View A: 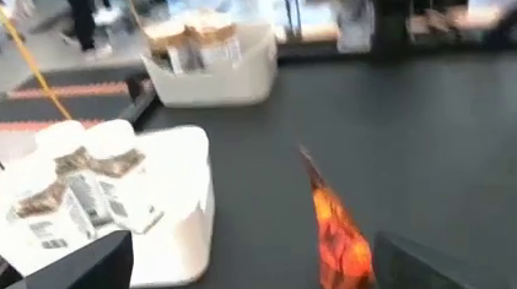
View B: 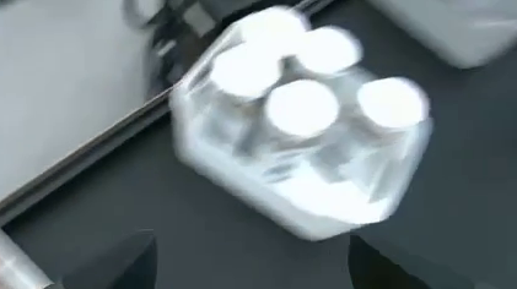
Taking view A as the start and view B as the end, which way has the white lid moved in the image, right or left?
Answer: Right.
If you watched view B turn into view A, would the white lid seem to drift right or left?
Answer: Left.
